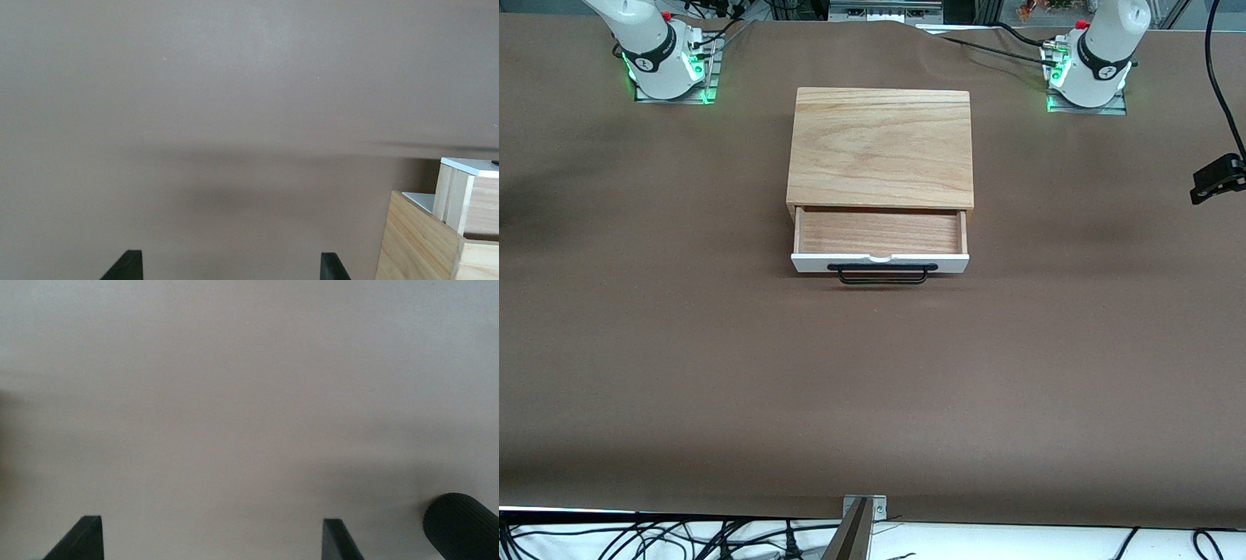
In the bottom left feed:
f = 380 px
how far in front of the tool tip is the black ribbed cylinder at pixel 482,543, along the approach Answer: 10.7 in
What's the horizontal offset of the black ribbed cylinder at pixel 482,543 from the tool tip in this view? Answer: right: 12.2 in
